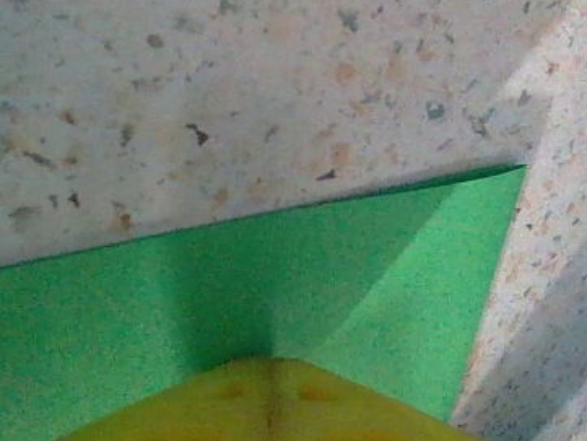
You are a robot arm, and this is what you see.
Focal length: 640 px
Query: Along the viewing direction, how far away is pixel column 137, row 345, in inches? Just the number.
Result: 3.0
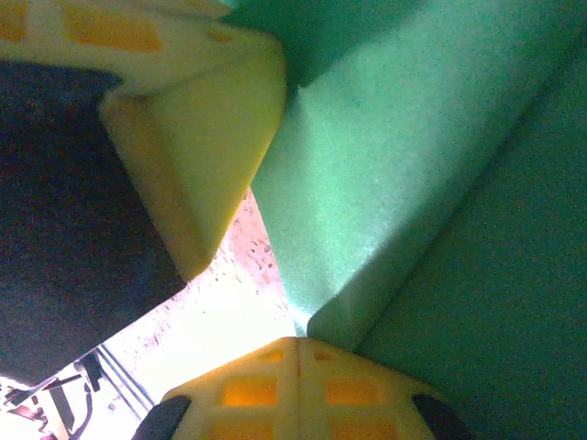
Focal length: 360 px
Query: Along the viewing direction, how far away is pixel column 213, row 337, in inches? Just the number.
Result: 5.2
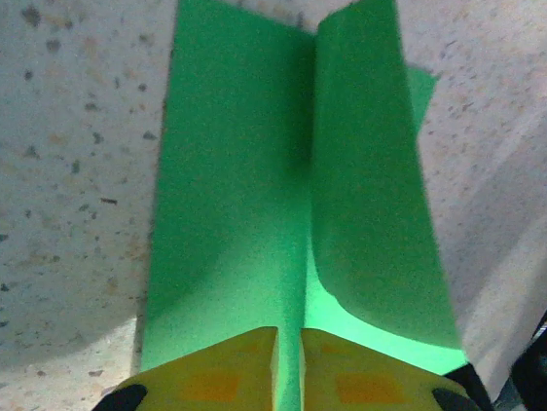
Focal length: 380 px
Query: Along the viewing direction, how far away is pixel column 117, row 81, in inches? Just the number.
Result: 2.7
